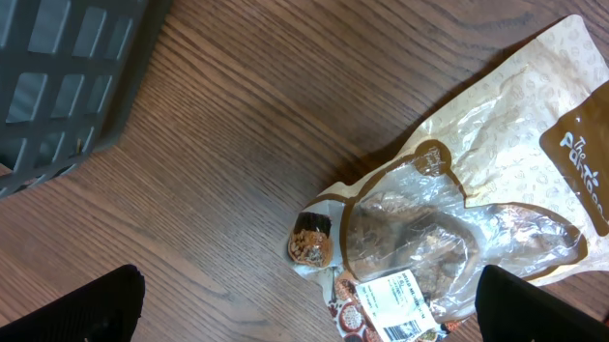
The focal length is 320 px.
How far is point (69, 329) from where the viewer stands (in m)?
0.065

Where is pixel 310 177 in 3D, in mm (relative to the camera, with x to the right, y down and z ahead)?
(5, 5, 229)

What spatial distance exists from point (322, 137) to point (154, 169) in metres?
0.141

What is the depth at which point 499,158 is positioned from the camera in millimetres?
176

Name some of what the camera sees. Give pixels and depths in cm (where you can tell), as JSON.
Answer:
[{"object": "clear-and-tan snack bag", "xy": [458, 211]}, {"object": "grey wire basket", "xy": [52, 76]}, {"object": "barcode", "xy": [405, 326], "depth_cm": 20.7}]

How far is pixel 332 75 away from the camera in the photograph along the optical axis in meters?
0.212

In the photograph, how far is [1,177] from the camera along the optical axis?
15.5 centimetres

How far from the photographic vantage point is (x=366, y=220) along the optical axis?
0.200 m

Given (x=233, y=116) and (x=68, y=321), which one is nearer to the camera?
(x=68, y=321)

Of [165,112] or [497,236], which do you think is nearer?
[497,236]

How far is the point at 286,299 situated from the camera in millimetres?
255

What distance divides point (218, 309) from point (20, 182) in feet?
0.565

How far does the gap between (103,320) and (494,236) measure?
20.1 centimetres

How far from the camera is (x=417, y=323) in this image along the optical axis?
206 millimetres

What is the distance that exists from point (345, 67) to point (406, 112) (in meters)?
0.050

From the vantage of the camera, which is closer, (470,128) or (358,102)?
(470,128)

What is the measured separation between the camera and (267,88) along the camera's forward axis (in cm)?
22.2

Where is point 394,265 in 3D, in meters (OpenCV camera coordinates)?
(0.059, 0.061, 0.203)
